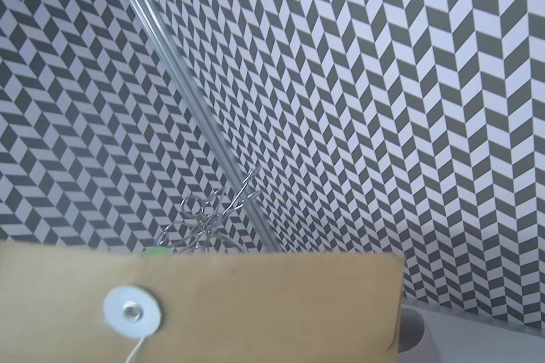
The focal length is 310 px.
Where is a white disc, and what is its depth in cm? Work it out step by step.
Location: (131, 309)
Opposite edges: (104, 299), (159, 324)
Size in the image = sqrt((159 - 104)^2 + (324 - 299)^2) = 60 px
Real size ≈ 2.7 cm
Depth = focal length * real size / size in the image = 310 * 2.7 / 60 = 13.9 cm
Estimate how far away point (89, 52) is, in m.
0.571
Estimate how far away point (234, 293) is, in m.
0.138
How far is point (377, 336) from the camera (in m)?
0.133
